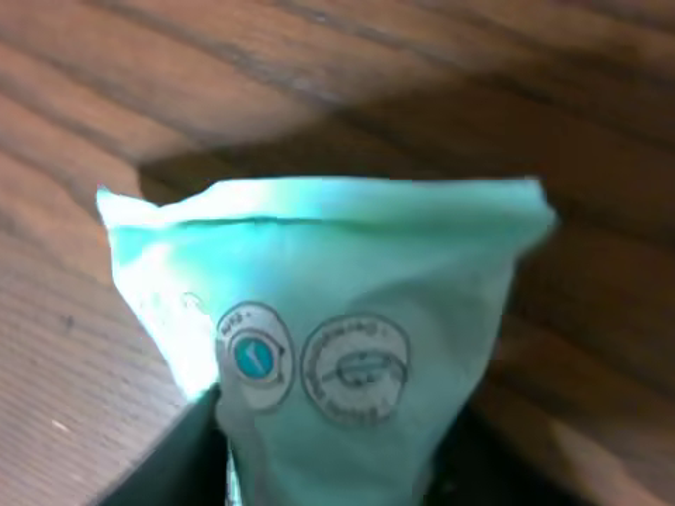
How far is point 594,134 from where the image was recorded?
78 millimetres

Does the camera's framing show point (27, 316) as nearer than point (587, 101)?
No

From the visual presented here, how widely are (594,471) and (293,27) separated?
10.5cm

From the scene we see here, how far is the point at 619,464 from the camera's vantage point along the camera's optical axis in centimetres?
9.2

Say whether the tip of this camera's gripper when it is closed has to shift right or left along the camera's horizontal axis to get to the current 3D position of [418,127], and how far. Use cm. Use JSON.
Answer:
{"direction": "right", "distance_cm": 1.9}

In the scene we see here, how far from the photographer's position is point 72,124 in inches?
3.98

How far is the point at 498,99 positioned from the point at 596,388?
0.189 feet

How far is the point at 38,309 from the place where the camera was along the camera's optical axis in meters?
0.119

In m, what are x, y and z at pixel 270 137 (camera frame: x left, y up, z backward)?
(0.014, 0.023, -0.091)

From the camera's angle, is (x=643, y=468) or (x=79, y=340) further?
(x=79, y=340)

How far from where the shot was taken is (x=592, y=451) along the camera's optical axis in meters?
0.092

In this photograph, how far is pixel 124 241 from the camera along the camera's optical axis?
0.325 ft

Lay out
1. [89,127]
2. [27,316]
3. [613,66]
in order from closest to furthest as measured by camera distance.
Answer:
[613,66] → [89,127] → [27,316]

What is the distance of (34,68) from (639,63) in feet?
0.394

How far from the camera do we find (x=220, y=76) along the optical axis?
0.090 metres

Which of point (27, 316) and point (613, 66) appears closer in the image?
point (613, 66)

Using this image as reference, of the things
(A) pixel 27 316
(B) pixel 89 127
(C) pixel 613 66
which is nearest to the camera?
(C) pixel 613 66

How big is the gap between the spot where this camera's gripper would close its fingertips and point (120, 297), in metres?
0.057

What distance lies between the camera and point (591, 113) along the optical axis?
7.7cm

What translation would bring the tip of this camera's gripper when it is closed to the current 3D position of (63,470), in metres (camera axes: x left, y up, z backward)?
(0.079, -0.032, -0.039)

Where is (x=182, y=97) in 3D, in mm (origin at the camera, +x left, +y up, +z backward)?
(32, 32, -93)

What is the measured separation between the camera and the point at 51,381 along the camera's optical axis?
0.125 meters

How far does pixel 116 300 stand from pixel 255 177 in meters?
0.050

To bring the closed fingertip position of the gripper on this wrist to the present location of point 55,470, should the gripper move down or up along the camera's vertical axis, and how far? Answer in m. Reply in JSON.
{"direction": "down", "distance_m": 0.032}

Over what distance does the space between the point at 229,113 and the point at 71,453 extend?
112mm

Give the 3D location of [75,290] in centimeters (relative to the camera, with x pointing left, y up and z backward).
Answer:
(6.8, -1.0, -11.4)

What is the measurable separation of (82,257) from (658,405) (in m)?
0.129
